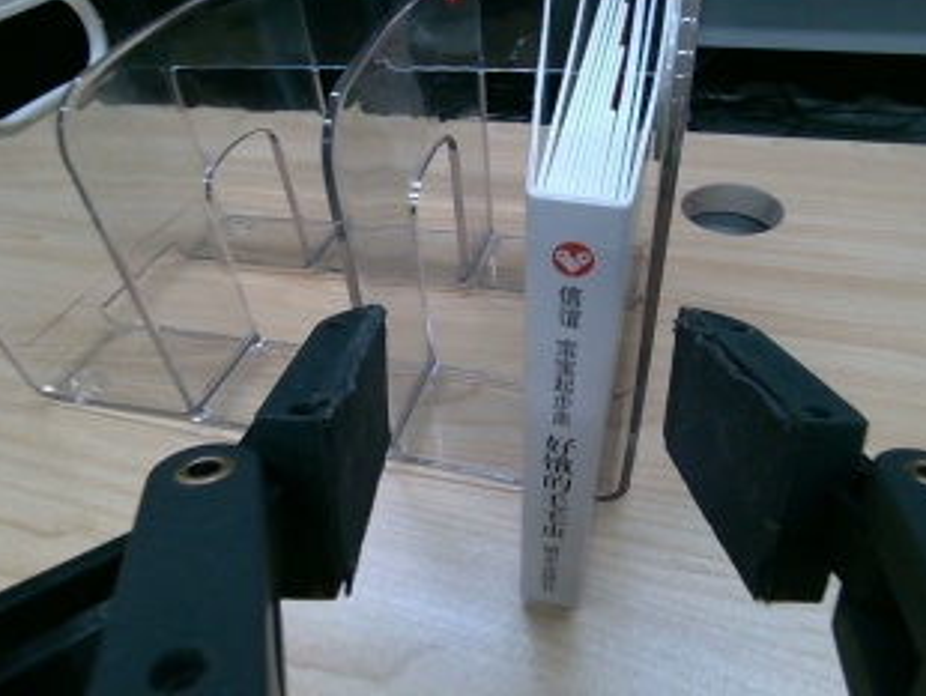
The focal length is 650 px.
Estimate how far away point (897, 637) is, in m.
0.067
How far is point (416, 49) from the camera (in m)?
0.199
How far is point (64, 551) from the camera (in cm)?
21.1
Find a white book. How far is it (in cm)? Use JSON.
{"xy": [563, 479], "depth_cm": 13.9}
